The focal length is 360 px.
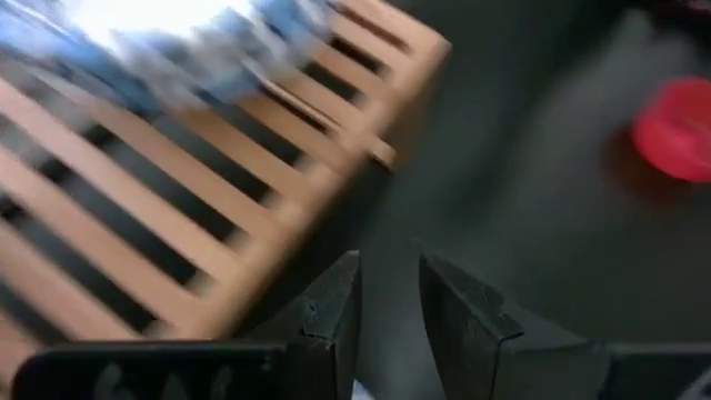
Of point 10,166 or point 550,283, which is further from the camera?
point 550,283

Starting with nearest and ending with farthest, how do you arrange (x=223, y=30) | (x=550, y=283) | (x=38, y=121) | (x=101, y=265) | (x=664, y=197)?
(x=223, y=30) → (x=101, y=265) → (x=38, y=121) → (x=550, y=283) → (x=664, y=197)

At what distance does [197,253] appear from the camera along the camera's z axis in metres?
0.177

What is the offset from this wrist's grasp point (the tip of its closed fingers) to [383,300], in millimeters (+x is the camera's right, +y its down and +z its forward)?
(14, 73, 232)

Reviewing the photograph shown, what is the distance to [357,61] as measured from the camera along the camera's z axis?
23.6cm

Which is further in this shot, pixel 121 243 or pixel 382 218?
pixel 382 218

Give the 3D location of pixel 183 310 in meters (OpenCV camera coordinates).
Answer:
(-0.082, 0.050, 0.167)

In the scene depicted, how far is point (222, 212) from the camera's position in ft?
0.624

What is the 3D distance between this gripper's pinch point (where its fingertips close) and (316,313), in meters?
0.046

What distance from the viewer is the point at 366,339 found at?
327 millimetres

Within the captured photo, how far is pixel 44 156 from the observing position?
195 millimetres

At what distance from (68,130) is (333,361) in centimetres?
21.7

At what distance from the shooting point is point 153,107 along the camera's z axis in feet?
0.542

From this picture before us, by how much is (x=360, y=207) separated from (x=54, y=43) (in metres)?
0.271

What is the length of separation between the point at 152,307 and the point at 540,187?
38.7cm

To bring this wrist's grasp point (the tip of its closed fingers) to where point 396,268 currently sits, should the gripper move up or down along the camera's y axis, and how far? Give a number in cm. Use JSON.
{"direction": "down", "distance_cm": 4.4}

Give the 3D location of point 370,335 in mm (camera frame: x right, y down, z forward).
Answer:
(11, 120, 329)

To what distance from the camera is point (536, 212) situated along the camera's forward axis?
0.389m

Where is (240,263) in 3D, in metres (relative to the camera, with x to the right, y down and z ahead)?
(-0.058, 0.030, 0.178)

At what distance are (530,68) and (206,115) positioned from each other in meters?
0.426

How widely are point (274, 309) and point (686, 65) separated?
0.627 m

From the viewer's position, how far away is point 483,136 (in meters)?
0.421

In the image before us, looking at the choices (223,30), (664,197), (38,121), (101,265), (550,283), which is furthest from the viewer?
(664,197)

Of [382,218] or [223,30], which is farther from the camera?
[382,218]

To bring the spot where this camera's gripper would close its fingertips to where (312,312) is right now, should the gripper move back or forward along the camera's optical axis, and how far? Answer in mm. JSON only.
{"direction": "back", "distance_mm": 42}

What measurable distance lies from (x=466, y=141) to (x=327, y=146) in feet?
0.843

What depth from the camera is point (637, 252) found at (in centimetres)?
38.2
